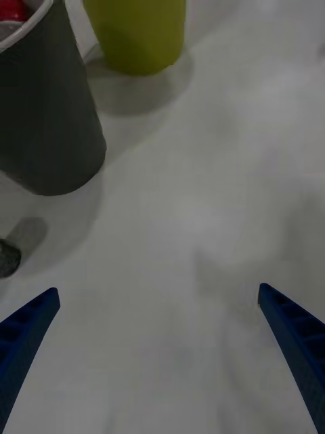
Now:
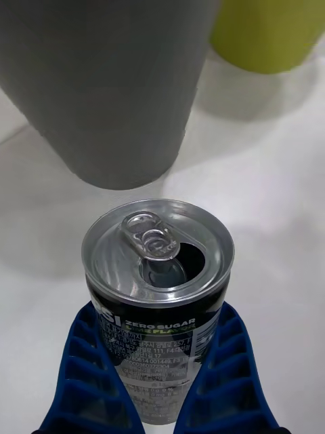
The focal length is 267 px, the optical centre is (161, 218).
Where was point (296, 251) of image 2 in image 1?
[210, 189]
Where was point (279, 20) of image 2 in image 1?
[142, 35]
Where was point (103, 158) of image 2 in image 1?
[44, 168]
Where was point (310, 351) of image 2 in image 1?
[238, 252]
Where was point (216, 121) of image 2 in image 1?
[127, 119]
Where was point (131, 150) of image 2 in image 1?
[60, 156]
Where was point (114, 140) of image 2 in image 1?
[44, 152]
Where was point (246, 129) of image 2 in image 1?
[151, 117]
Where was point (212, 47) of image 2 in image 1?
[110, 68]
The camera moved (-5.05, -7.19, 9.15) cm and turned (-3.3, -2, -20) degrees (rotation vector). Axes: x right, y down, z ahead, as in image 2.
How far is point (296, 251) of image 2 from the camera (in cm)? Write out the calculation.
Same point in image 1: (210, 189)
Lens distortion: small
Corrected for the turn = (210, 189) rotated by (3.3, 2, 20) degrees = (230, 194)
Parallax in x = 230 − 296 = -66 px
Pixels from centre = 230 − 161 = 69 px
Depth = (focal length × move right − pixels from centre × move ahead) / parallax = (267 × (-5.05) − 69 × 9.15) / (-66) = (-1348.35 − 631.35) / (-66) = -1979.7 / (-66) = 30.0 cm
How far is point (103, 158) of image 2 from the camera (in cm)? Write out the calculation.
Same point in image 1: (44, 168)
Lens distortion: small
Corrected for the turn = (44, 168) rotated by (3.3, 2, 20) degrees = (80, 117)
Parallax in y = 117 − 158 = -41 px
Pixels from centre = 117 − 218 = -101 px
Depth = (focal length × move down − pixels from centre × move ahead) / parallax = (267 × (-7.19) − (-101) × 9.15) / (-41) = (-1919.73 − (-924.15)) / (-41) = -995.58 / (-41) = 24.3 cm
